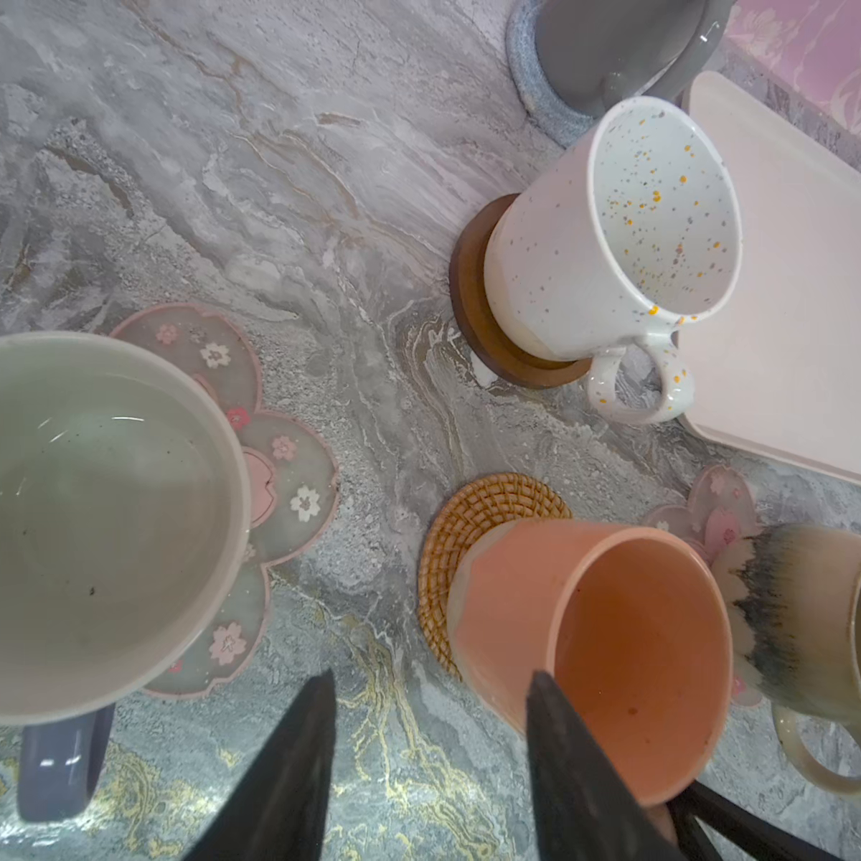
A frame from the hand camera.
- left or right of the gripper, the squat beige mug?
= right
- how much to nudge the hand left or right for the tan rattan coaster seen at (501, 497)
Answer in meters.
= right by 0.041
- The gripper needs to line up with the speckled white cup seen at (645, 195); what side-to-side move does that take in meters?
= right by 0.111
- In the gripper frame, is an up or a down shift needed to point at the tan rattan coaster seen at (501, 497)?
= down
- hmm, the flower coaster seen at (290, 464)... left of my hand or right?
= left
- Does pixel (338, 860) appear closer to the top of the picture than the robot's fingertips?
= no
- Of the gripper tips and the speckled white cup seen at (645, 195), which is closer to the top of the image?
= the speckled white cup seen at (645, 195)
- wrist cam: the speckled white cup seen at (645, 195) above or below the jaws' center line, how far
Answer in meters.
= up by 0.074
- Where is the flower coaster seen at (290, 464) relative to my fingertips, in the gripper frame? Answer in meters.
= left by 0.063, down by 0.030, forward by 0.134
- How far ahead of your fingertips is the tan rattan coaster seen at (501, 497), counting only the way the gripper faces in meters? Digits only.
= 0.159
